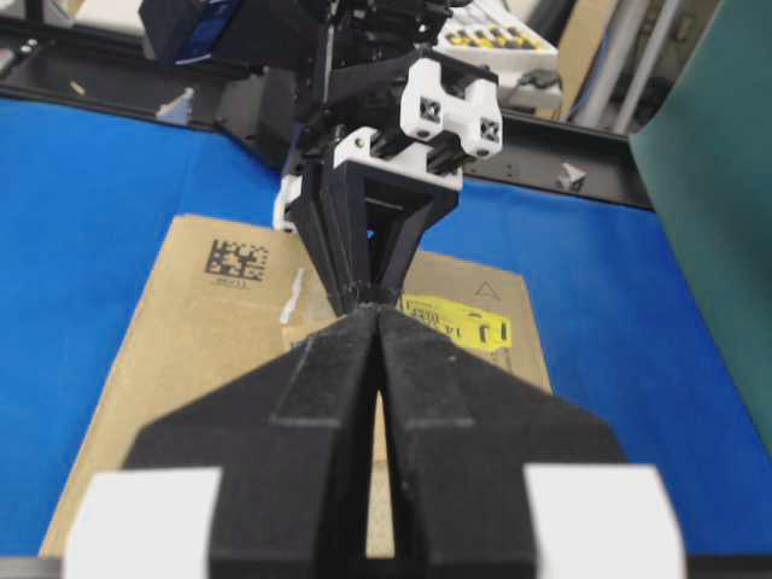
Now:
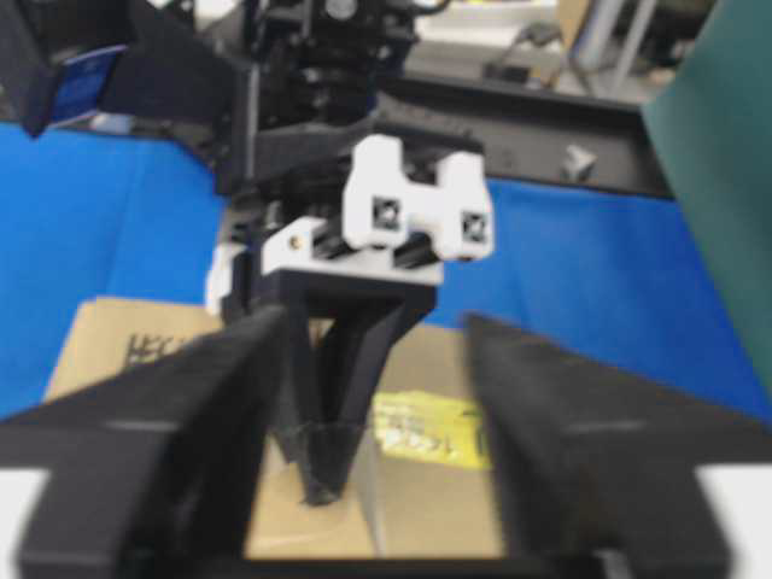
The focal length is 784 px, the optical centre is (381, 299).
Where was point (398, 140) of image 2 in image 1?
[439, 64]
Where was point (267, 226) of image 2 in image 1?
[334, 140]
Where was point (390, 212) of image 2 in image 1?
[432, 110]
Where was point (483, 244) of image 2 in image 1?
[495, 142]
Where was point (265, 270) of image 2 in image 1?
[335, 165]
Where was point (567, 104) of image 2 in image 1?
[563, 130]
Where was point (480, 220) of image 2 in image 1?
[494, 126]
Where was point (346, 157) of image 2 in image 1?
[400, 79]
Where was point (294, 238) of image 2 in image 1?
[358, 139]
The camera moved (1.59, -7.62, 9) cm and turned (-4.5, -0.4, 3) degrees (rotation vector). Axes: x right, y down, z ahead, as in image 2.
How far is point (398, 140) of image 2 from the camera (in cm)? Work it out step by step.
Same point in image 1: (439, 64)
Lens distortion: small
With the camera's turn undone = (439, 64) rotated by (4.5, 0.4, -3) degrees = (432, -8)
Parallax in y = -8 − 140 = -148 px
Pixels from centre = -8 − 299 = -307 px
Depth = (focal length × move down − pixels from centre × move ahead) ÷ parallax = (784 × (-7.62) − (-307) × 9) ÷ (-148) = (-5974.08 − (-2763)) ÷ (-148) = -3211.08 ÷ (-148) = 21.7 cm
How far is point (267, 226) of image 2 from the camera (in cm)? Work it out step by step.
Same point in image 1: (334, 140)
Lens distortion: small
With the camera's turn undone = (334, 140) rotated by (4.5, 0.4, -3) degrees = (329, 77)
Parallax in y = 77 − 226 = -149 px
Pixels from centre = 77 − 299 = -222 px
Depth = (focal length × move down − pixels from centre × move ahead) ÷ parallax = (784 × (-7.62) − (-222) × 9) ÷ (-149) = (-5974.08 − (-1998)) ÷ (-149) = -3976.08 ÷ (-149) = 26.7 cm
